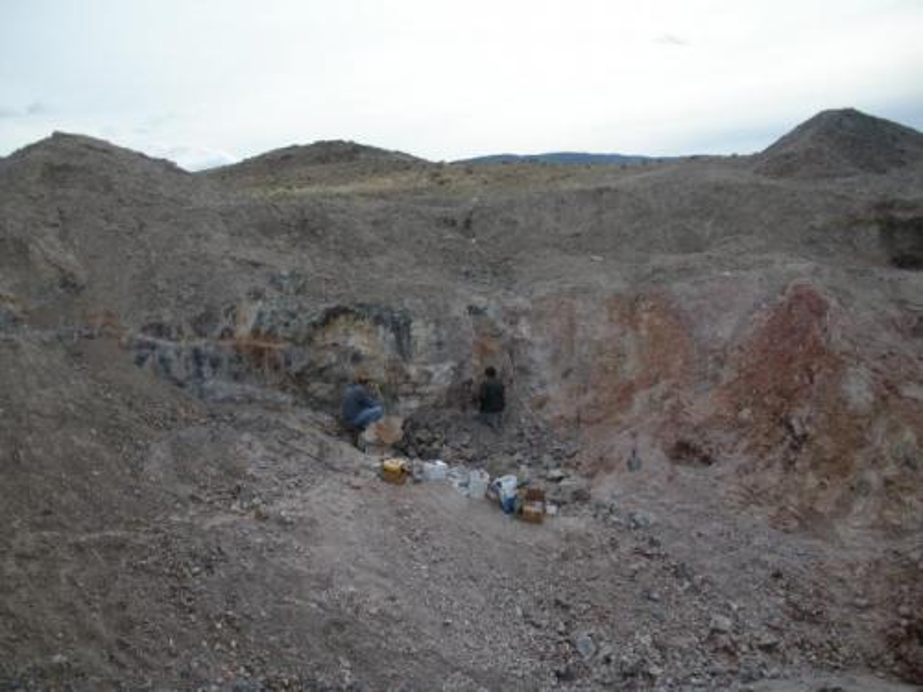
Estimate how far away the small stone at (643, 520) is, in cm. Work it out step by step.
Endpoints: (627, 518), (655, 518)
Actual span ≈ 33.7 cm
Apparent span = 655 - 627 = 28 px
Focal length ≈ 860 px
Distance = focal length · actual span / apparent span = 860 · 33.7 / 28 = 1035.1 cm
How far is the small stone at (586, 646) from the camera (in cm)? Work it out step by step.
Endpoints: (578, 635), (592, 658)
Actual span ≈ 26.6 cm
Apparent span = √((592 - 578)² + (658 - 635)²) = 27 px
Distance = focal length · actual span / apparent span = 860 · 26.6 / 27 = 847.3 cm
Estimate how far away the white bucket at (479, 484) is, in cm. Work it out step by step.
Endpoints: (478, 468), (478, 499)
Actual span ≈ 37.1 cm
Apparent span = 499 - 468 = 31 px
Distance = focal length · actual span / apparent span = 860 · 37.1 / 31 = 1029.2 cm
